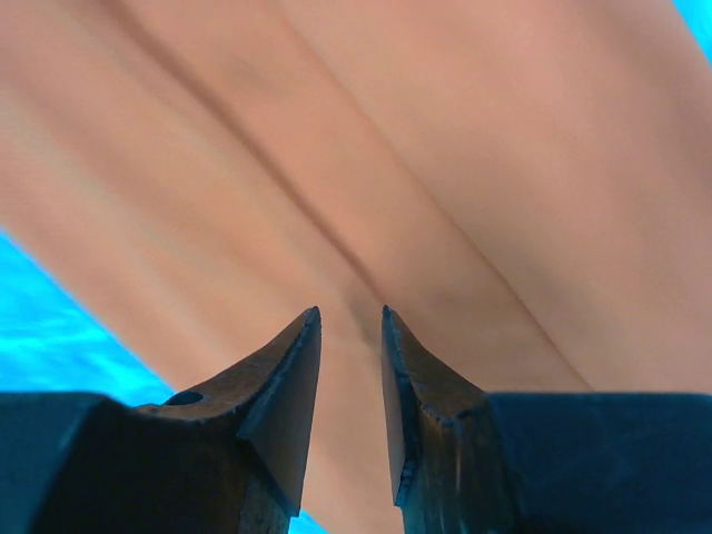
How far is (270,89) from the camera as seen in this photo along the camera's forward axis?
0.483 feet

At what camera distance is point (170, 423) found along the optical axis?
0.042m

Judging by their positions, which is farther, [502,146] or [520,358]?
[520,358]

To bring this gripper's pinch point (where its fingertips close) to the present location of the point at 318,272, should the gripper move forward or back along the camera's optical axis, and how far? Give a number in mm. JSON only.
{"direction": "forward", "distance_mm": 23}

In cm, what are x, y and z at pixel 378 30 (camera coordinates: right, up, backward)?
(0.4, 7.3, -13.6)

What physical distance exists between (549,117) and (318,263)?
0.097 metres

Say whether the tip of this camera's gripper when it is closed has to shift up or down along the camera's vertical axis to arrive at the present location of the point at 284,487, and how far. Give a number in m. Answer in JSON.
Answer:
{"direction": "down", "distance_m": 0.027}

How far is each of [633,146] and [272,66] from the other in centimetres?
12.6

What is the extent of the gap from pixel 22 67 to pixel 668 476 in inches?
8.06

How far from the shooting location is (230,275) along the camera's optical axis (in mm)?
178

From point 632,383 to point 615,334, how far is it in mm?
27

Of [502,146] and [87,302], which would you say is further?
[87,302]

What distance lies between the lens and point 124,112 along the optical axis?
15.4 centimetres

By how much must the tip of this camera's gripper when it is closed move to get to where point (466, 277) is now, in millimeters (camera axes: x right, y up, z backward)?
(45, 13, -22)

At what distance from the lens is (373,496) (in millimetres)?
224

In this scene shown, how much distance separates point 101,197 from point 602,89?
0.186 metres

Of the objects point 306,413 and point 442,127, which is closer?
point 306,413

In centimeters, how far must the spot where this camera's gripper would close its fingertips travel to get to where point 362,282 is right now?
2.7

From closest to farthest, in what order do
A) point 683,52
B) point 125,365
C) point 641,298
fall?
point 683,52 → point 641,298 → point 125,365

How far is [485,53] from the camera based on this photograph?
14.0 cm

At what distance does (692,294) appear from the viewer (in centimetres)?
16.9

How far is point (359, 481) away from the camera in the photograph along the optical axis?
0.220m

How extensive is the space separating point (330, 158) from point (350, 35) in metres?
0.040

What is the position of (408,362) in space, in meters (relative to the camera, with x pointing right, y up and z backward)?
(0.010, -0.021, -0.095)

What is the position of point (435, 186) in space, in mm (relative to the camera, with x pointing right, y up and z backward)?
(25, 28, -157)

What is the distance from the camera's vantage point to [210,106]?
5.91 inches

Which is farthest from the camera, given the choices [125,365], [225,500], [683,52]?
[125,365]
